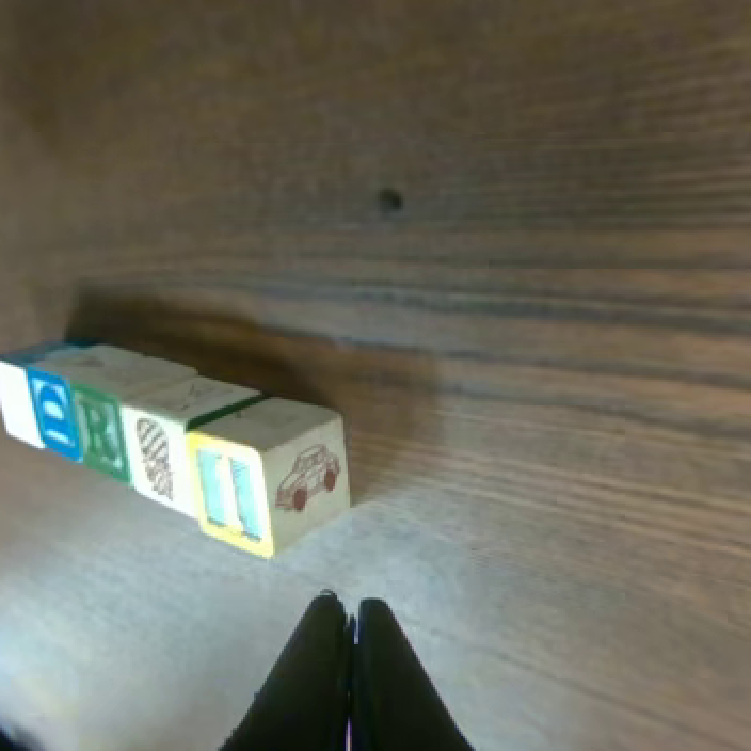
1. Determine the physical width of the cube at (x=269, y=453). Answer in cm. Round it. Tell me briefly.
A grasp on the cube at (x=269, y=453) requires a jaw opening of about 4 centimetres.
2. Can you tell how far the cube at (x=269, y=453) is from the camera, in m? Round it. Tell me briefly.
Relative to the camera, the cube at (x=269, y=453) sits at a depth of 0.17 metres.
